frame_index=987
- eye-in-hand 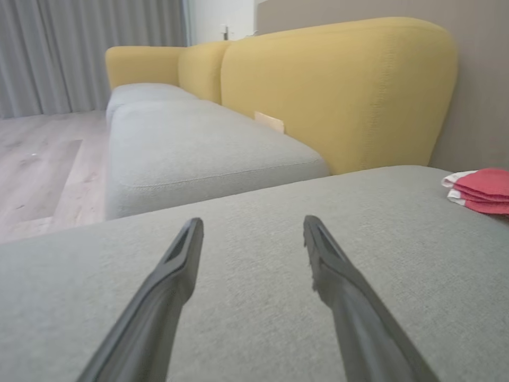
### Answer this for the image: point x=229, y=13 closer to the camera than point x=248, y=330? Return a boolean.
false

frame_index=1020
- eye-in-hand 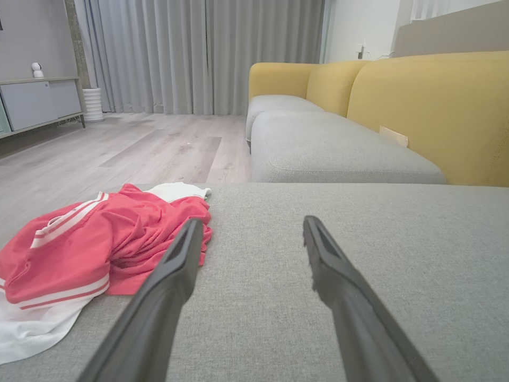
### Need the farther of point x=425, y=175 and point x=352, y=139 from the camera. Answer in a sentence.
Point x=352, y=139 is the farther one.

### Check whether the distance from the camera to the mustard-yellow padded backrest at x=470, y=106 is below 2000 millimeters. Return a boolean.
true

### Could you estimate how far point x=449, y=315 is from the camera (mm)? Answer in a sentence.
That's 240 millimeters.

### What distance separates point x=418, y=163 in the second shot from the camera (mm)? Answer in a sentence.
The depth is 794 millimeters.

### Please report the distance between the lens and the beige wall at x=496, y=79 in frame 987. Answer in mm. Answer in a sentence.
I'd say 645 millimeters.

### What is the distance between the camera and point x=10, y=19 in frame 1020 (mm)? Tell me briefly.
Roughly 2193 millimeters from the viewpoint.

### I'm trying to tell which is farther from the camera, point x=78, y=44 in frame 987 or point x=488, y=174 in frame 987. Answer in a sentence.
Point x=78, y=44 in frame 987, it's more distant.

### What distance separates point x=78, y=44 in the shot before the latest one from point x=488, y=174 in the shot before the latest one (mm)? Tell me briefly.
Straight line: 3801 millimeters.

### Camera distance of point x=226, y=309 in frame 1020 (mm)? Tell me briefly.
Roughly 243 millimeters from the viewpoint.

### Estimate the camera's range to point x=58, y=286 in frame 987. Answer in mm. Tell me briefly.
About 221 millimeters from the camera.

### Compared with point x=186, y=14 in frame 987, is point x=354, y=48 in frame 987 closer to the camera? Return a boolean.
true

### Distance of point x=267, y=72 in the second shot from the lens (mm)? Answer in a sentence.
Its depth is about 2841 millimeters.

